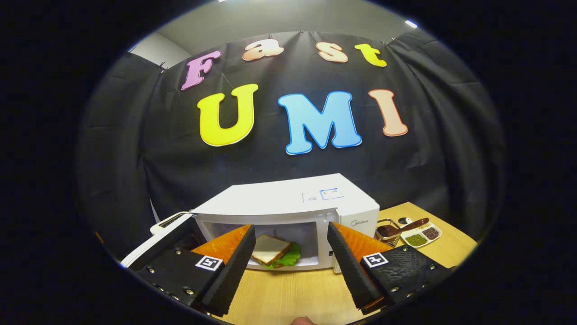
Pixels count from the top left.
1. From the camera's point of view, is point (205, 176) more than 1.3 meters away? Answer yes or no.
No
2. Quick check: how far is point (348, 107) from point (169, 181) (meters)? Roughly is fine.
1.01 meters
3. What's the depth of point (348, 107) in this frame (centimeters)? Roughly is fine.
58 centimeters
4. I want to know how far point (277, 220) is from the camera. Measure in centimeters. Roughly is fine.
24 centimeters
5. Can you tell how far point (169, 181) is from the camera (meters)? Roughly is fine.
0.58 meters
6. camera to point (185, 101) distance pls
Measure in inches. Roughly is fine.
23 inches
